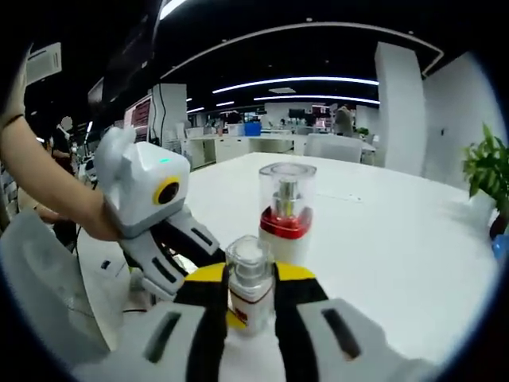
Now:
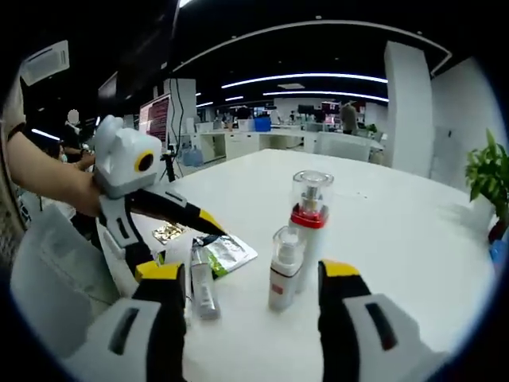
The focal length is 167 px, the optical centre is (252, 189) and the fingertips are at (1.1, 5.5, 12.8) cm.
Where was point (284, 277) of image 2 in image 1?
[247, 303]
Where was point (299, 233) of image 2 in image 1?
[268, 246]
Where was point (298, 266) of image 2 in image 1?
[267, 287]
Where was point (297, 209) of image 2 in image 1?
[269, 214]
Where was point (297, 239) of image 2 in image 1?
[262, 254]
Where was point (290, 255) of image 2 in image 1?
[252, 275]
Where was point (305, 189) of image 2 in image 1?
[278, 187]
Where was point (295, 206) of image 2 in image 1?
[265, 210]
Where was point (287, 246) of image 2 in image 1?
[245, 264]
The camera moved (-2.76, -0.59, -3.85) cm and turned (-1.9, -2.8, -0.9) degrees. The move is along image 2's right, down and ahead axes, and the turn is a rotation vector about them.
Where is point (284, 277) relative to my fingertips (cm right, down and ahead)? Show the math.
Same point in image 1: (247, 303)
Lens distortion: too large to triangulate
Depth ≈ 14.7 cm
Right of the camera ≈ 3.2 cm
Down from the camera ≈ 8.7 cm
From the fingertips = (right, down, depth) − fingertips = (3.2, 8.7, 14.7) − (1.1, 5.5, 12.8) = (2.1, 3.2, 1.9) cm
Between the fingers? no
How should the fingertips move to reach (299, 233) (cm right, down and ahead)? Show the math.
Same point in image 1: (268, 246)
Lens distortion: too large to triangulate
Depth ≈ 16.1 cm
Right of the camera ≈ 4.8 cm
Down from the camera ≈ 4.5 cm
From the fingertips = (right, down, depth) − fingertips = (4.8, 4.5, 16.1) − (1.1, 5.5, 12.8) = (3.7, -1.0, 3.3) cm
Between the fingers? no
